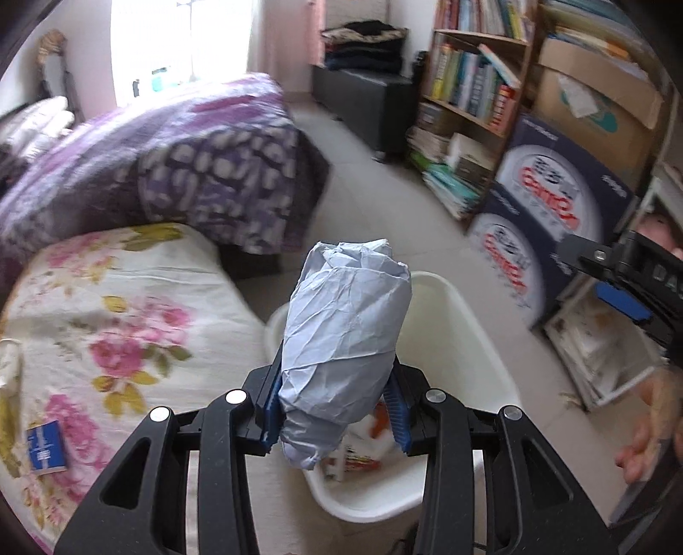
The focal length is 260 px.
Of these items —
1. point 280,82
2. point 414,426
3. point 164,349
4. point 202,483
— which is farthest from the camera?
point 280,82

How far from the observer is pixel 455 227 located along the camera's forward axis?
837mm

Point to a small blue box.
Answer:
(45,442)

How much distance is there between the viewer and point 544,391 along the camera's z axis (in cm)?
46.6

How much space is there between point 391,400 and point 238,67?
8.397 ft

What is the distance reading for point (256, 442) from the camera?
0.06 m

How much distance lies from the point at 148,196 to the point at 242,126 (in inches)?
8.08

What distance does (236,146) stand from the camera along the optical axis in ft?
1.21

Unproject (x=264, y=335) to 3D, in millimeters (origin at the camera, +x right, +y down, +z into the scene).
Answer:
(-72, 52, 252)

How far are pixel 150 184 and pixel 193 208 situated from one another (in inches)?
3.76

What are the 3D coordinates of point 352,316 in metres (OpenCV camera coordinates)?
(0.005, 0.011, 0.084)

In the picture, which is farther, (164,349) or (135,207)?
(135,207)

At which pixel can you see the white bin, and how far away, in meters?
[442,324], 0.318 meters

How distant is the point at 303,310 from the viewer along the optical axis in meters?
0.09

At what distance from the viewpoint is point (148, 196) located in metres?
0.35

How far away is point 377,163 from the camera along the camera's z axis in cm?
109.7

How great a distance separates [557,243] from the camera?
0.46 m

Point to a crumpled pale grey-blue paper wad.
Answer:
[346, 333]

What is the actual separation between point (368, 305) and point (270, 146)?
0.40 meters

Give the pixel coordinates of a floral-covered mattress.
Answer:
[107,299]

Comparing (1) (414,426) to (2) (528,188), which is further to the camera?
(2) (528,188)
